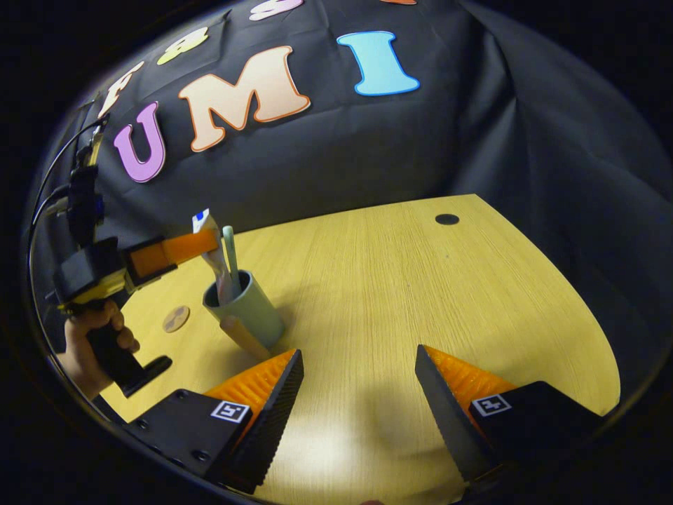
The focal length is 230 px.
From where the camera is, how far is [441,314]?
256mm

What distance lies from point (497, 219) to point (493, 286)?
234 mm

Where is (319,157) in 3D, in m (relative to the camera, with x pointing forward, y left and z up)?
(0.542, 0.050, 0.283)

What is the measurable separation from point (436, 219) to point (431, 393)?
0.442 metres

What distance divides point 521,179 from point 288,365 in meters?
0.766

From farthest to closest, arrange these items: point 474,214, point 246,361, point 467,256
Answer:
point 474,214, point 467,256, point 246,361

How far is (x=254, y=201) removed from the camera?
63.2cm

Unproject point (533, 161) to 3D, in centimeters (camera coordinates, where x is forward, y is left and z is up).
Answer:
(43.1, -59.3, 33.0)

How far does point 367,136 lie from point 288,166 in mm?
228

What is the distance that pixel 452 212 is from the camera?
18.69 inches

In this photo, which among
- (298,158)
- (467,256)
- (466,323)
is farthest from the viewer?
(298,158)

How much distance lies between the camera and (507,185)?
1.643 ft

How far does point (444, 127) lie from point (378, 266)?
46.2cm

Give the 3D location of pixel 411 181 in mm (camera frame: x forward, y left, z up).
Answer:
(561, -200, 223)

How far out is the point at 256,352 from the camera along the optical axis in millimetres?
240

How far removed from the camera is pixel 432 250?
0.375 meters

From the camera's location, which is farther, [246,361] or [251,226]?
[251,226]

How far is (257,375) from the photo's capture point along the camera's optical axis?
106mm

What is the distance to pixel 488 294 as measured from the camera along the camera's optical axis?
255 millimetres

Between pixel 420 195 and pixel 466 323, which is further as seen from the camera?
pixel 420 195

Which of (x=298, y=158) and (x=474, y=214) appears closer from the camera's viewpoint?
(x=474, y=214)

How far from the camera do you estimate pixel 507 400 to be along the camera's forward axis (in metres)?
0.052

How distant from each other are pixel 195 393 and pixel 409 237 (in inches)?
17.16
